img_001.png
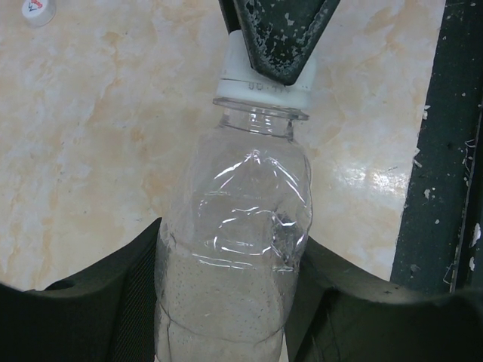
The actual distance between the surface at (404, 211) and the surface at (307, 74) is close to seventeen centimetres.
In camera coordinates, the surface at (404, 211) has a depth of twenty-three centimetres.
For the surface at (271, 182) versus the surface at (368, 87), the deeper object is the surface at (368, 87).
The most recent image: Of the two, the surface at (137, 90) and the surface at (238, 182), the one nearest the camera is the surface at (238, 182).
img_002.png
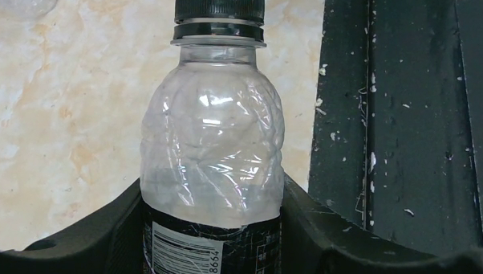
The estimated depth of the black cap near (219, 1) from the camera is ten centimetres.
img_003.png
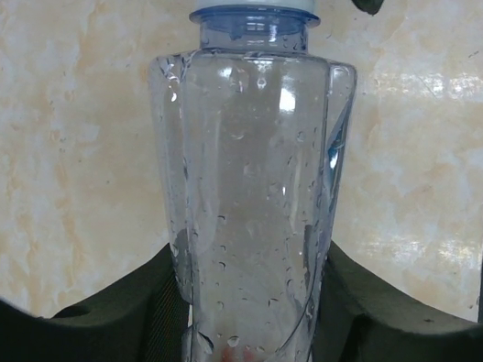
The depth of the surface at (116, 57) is twenty-seven centimetres.
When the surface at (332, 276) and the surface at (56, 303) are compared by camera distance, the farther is the surface at (56, 303).
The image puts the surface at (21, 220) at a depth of twenty-seven centimetres.
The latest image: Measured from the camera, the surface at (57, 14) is twenty-eight centimetres away.
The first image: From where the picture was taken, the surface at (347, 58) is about twenty-five centimetres away.
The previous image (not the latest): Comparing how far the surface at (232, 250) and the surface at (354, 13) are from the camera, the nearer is the surface at (232, 250).
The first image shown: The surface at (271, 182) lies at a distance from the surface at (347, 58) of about twenty centimetres.
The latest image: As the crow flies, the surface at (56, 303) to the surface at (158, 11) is twenty centimetres.
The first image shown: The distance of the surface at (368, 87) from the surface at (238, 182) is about nineteen centimetres.
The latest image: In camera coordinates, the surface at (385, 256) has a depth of twenty-two centimetres.
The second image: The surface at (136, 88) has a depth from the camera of twenty-nine centimetres.
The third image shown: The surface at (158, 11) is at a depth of twenty-six centimetres.
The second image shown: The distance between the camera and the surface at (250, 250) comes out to ten centimetres.
